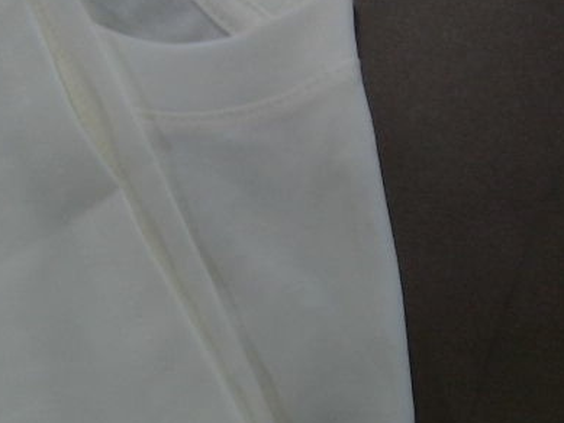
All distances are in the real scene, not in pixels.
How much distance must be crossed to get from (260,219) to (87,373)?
65mm

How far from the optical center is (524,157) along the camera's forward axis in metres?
0.17

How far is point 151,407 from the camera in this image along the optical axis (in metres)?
0.18

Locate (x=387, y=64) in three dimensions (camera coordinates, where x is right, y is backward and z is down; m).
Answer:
(0.028, -0.181, -0.039)

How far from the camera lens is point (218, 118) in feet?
0.62

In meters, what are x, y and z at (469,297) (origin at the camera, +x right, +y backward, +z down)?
(0.046, -0.165, 0.021)

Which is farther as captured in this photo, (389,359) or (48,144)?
(48,144)

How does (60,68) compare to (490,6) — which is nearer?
(490,6)

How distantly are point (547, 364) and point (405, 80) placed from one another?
79mm

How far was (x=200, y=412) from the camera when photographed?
17.5 centimetres

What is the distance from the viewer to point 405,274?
170 millimetres

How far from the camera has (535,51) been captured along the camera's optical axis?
0.17m

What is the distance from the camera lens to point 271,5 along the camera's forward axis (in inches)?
7.54

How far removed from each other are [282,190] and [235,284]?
0.093 ft

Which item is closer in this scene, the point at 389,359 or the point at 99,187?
the point at 389,359

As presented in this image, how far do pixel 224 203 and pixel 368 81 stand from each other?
0.05 m

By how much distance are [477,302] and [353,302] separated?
0.100 ft

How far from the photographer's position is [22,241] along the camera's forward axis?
19.9 centimetres

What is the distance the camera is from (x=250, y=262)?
18.0cm

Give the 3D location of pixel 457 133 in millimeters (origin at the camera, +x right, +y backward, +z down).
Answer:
(44, -173, -19)

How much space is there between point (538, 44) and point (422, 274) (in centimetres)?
6.4
